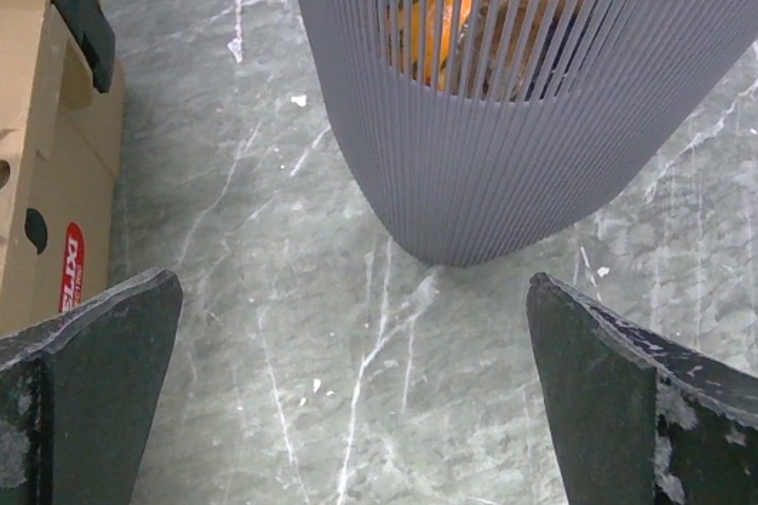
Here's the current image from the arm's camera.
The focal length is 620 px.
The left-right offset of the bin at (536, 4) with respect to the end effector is 5.7 cm right.
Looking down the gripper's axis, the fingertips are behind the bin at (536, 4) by 9.7 cm.
